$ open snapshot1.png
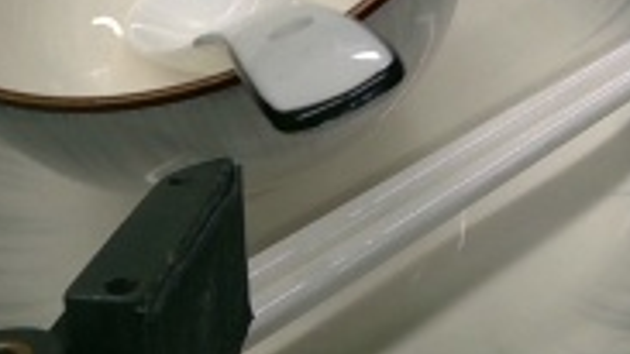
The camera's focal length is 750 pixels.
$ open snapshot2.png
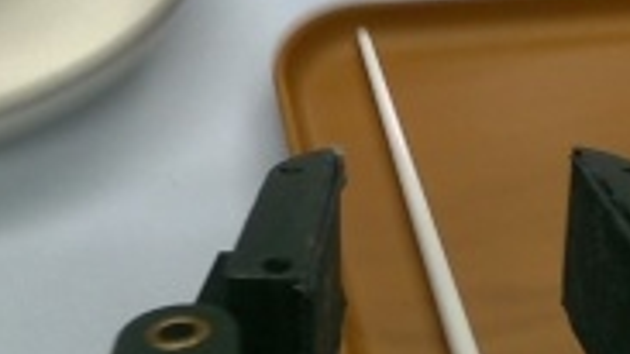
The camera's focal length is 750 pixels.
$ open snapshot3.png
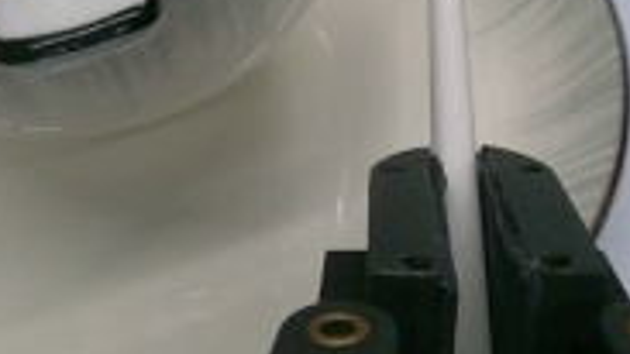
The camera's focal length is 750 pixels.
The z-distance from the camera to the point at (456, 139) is 0.12 m.
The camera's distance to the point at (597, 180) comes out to 0.13 m.
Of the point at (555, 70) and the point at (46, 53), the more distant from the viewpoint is the point at (555, 70).
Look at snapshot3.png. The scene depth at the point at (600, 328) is 0.07 m.
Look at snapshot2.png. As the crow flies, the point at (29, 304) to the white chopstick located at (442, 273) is 0.10 m.
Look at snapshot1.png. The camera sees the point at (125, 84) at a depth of 0.17 m.
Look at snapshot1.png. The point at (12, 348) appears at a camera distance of 0.07 m.
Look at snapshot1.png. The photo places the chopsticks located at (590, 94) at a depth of 0.14 m.
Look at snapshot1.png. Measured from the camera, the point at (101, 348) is 0.07 m away.
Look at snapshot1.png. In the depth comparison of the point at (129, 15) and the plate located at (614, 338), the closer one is the plate located at (614, 338).
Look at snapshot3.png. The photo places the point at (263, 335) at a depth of 0.14 m.
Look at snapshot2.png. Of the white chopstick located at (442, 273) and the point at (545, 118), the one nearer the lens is the white chopstick located at (442, 273).
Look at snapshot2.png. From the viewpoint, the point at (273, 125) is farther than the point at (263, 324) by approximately 0.14 m.
